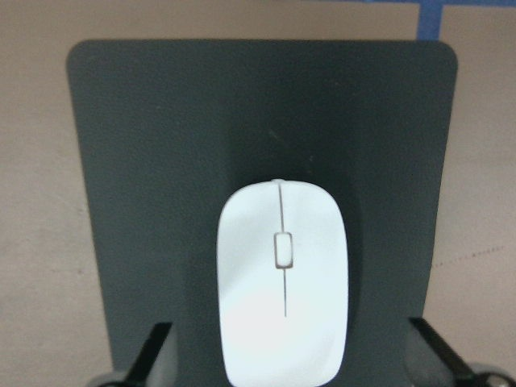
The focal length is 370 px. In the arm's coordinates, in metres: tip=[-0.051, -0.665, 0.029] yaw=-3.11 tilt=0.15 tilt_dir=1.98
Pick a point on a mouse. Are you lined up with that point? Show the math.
Mouse: at (282, 241)
Where the gripper would land: (285, 320)
Error right in the picture ~ -0.002 m
Error up in the picture ~ 0.037 m
Picture right, in the arm's axes = (cos(yaw), sin(yaw)) = (cos(-3.11), sin(-3.11)) = (-1.000, -0.032)
Picture up, in the arm's axes = (-sin(yaw), cos(yaw)) = (0.032, -1.000)
Move = error right * picture right + error up * picture up = -0.002 * (-1.000, -0.032) + 0.037 * (0.032, -1.000) = (0.003, -0.037) m
Goal = tip + move = (-0.051, -0.665) + (0.003, -0.037) = (-0.048, -0.702) m
Distance to move = sqrt(0.003**2 + (-0.037)**2) = 0.037 m
Lined up (within 0.02 m)? 0.037 >= 0.02, so no
